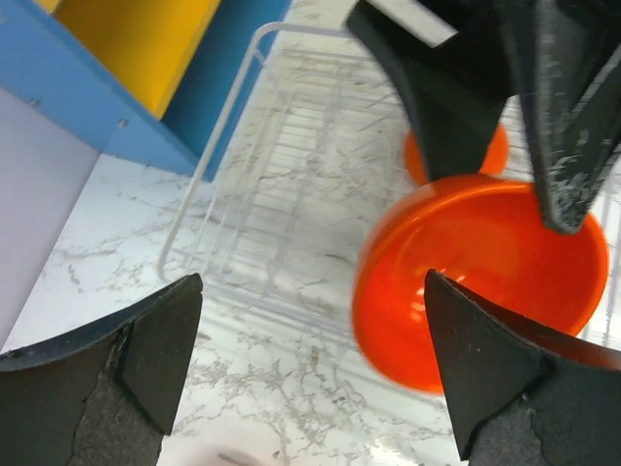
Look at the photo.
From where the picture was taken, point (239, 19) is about 581 mm away.
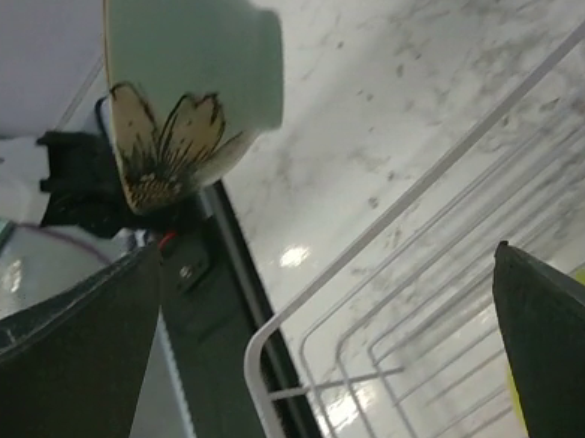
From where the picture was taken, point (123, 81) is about 199 mm away.
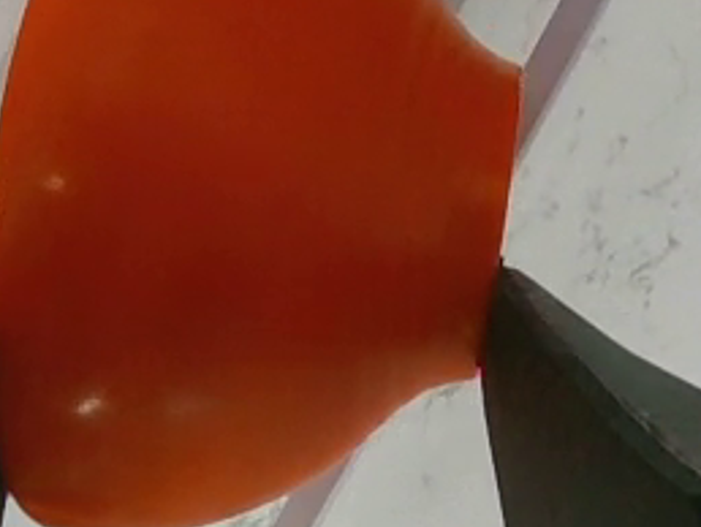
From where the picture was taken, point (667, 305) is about 418 mm away.
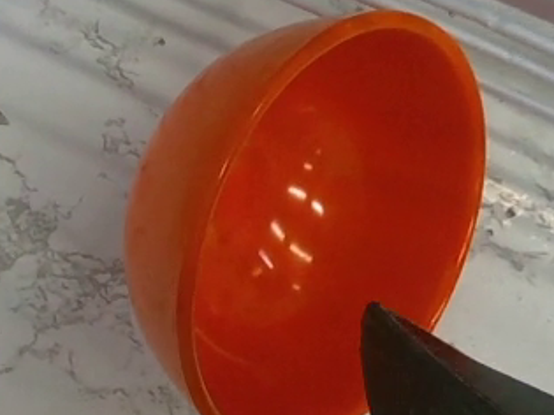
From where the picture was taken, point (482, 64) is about 236 mm away.
